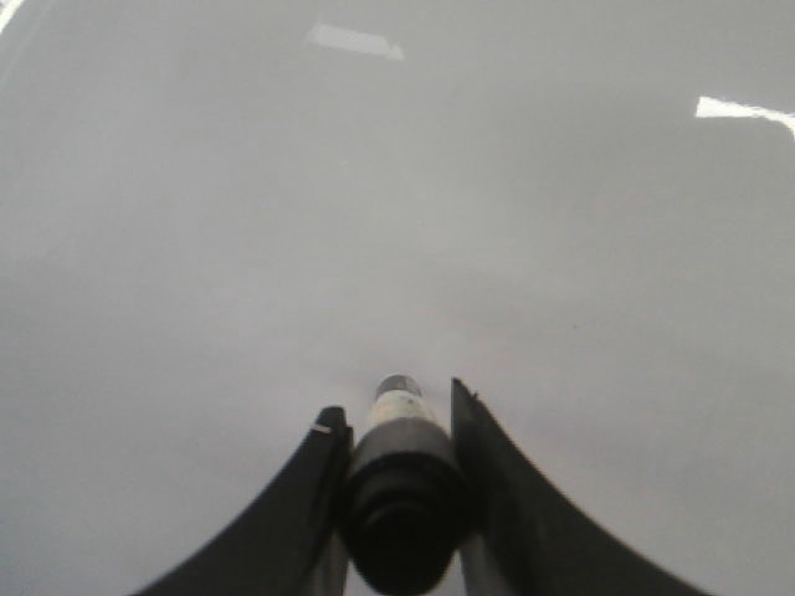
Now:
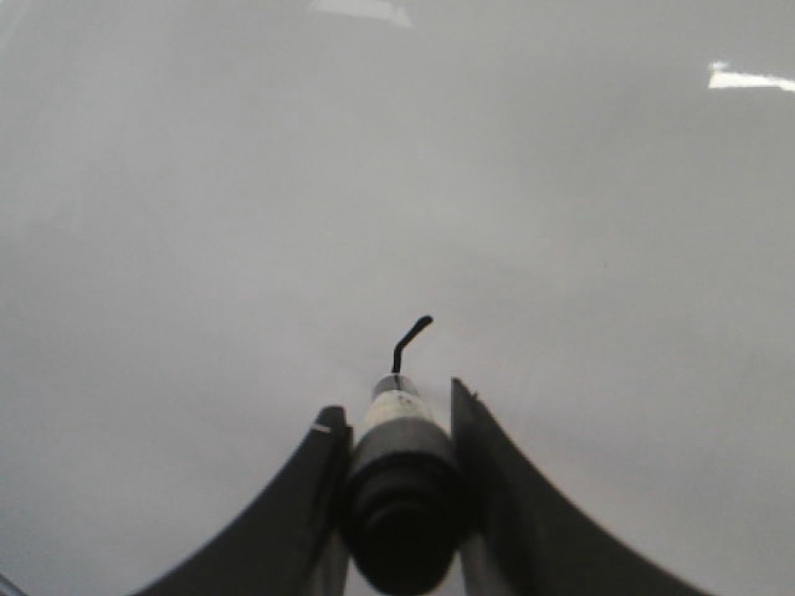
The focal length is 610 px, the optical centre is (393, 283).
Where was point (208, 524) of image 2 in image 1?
hidden
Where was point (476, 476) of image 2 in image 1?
on the gripper
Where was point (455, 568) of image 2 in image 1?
on the gripper
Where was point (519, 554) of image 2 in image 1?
on the gripper
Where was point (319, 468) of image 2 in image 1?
on the gripper
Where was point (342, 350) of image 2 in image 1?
hidden
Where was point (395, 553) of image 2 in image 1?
on the gripper
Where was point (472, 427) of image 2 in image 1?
on the gripper
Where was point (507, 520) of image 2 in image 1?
on the gripper
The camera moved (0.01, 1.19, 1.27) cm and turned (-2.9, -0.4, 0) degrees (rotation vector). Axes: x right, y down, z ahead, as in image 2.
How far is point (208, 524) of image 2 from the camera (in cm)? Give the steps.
Match in image 1: hidden, so can't triangulate
Depth ≈ 28.1 cm
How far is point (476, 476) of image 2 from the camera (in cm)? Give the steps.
Match in image 1: it moves with the camera, so can't triangulate
Depth ≈ 9.2 cm
